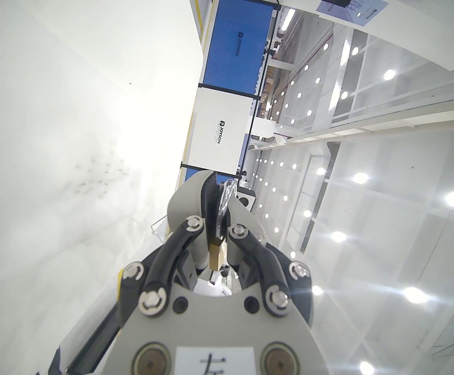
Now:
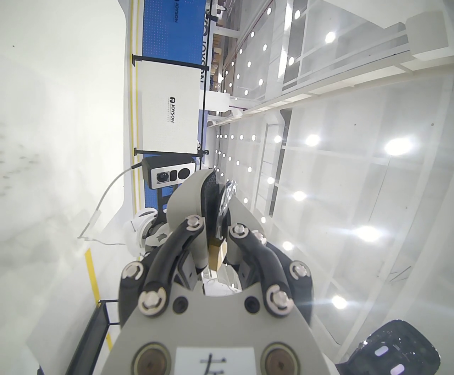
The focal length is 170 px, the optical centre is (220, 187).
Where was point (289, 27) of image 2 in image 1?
[346, 62]
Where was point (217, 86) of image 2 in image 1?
[264, 113]
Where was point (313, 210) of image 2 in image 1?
[353, 255]
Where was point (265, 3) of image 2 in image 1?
[322, 39]
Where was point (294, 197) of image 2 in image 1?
[333, 237]
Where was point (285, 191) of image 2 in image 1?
[322, 229]
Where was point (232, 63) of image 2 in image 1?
[282, 93]
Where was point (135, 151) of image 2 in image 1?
[181, 165]
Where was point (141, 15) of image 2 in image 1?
[207, 47]
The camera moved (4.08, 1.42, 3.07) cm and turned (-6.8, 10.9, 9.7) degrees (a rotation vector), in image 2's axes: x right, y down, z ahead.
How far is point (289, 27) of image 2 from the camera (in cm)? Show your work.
In image 1: (346, 62)
Lens distortion: too large to triangulate
Estimated depth ≈ 461.4 cm
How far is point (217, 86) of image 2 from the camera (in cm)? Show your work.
In image 1: (264, 113)
Lens distortion: small
Without the rotation = (264, 113) rotated by (6.8, -10.9, -9.7) degrees = (217, 86)
Shift in x = 217 − 217 = 0 px, too small to triangulate
Estimated depth ≈ 700.2 cm
